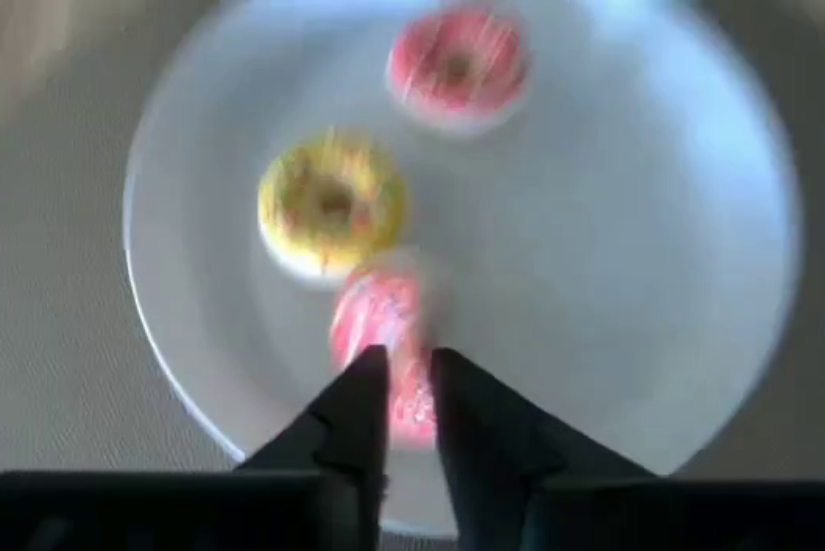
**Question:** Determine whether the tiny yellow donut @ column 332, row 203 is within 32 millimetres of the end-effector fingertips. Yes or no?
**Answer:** No.

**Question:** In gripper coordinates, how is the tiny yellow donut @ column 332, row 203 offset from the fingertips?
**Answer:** Left: 23 millimetres, up: 26 millimetres and forward: 59 millimetres.

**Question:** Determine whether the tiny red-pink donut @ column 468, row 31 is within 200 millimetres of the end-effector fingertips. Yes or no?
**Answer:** Yes.

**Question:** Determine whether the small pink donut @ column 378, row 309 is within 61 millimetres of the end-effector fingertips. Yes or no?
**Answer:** Yes.

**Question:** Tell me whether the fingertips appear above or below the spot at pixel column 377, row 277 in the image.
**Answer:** Below.

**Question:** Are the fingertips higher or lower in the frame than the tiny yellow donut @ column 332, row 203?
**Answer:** Lower.

